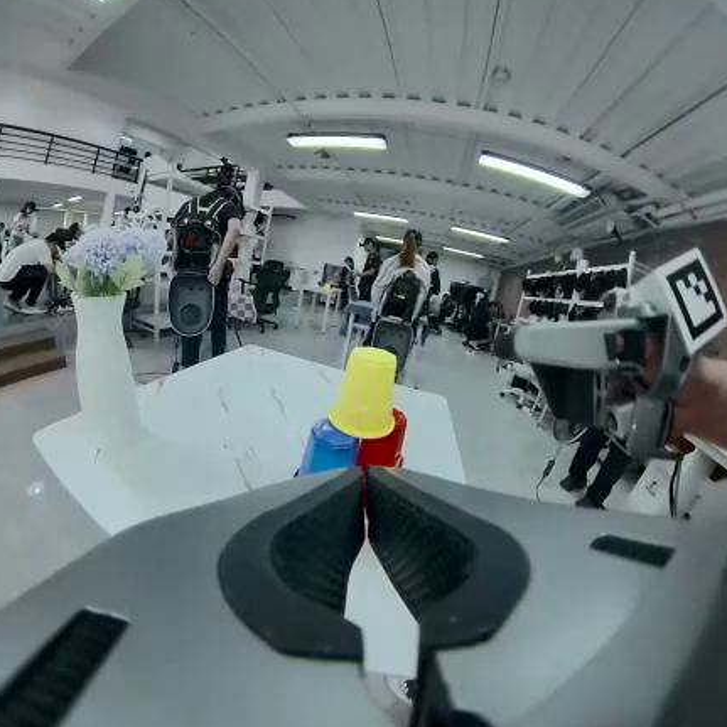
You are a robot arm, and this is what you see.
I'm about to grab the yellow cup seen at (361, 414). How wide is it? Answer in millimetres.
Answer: Approx. 55 millimetres
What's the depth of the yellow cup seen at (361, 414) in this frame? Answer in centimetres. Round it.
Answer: Approx. 25 centimetres
